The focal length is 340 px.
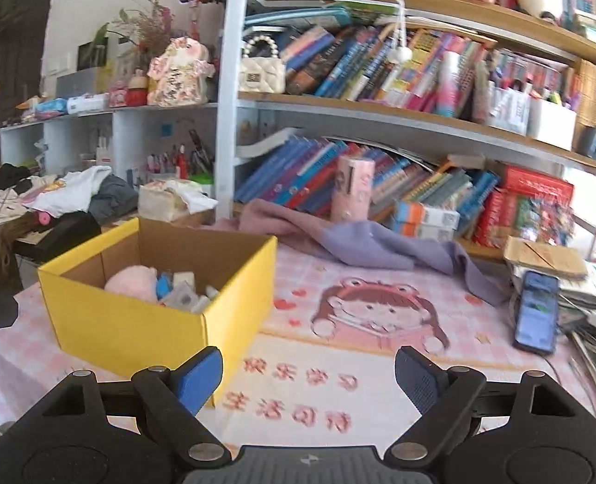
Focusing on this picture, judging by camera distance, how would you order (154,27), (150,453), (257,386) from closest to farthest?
(150,453) → (257,386) → (154,27)

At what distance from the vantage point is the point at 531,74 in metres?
0.624

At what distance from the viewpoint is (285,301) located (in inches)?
21.22

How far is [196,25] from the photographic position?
87.9 centimetres

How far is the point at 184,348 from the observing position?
0.296 metres

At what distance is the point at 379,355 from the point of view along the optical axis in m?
0.425

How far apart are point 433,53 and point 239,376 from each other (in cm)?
76.3

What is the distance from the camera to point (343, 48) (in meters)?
0.716

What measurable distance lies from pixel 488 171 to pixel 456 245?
0.295m

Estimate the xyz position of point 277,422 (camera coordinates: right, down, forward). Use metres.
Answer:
(-0.022, 0.180, 0.311)

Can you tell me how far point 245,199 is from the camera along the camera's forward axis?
2.930ft

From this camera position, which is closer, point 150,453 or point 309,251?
point 150,453

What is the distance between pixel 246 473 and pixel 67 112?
1.310 m

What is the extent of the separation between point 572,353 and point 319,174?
67.2 cm

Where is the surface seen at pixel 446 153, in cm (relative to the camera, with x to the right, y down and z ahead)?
(40.3, -24.9, 86.2)

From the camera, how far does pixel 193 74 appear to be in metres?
0.739

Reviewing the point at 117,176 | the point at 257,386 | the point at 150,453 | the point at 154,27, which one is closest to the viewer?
the point at 150,453

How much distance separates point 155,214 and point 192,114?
0.550 m

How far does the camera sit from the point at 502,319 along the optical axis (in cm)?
52.5

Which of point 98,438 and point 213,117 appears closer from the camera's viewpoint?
point 98,438

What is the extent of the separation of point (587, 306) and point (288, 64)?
819mm

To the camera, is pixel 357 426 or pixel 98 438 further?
pixel 357 426

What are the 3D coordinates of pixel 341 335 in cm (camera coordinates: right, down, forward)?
(5.9, 12.9, 46.3)
